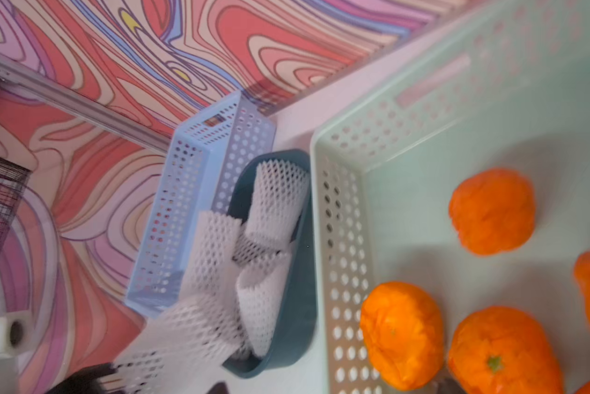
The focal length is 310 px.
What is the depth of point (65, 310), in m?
0.646
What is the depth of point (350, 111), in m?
0.312
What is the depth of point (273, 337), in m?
0.318
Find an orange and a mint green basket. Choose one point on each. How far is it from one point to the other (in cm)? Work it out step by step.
Orange: at (403, 332), depth ~ 24.2 cm
Mint green basket: at (571, 90), depth ~ 25.7 cm
Gap across the image ~ 22.8 cm
Depth gap = 25.7 - 24.2 = 1.5 cm
Straight-line distance = sqrt(gap across the image**2 + depth gap**2) = sqrt(22.8**2 + 1.5**2) = 22.8 cm
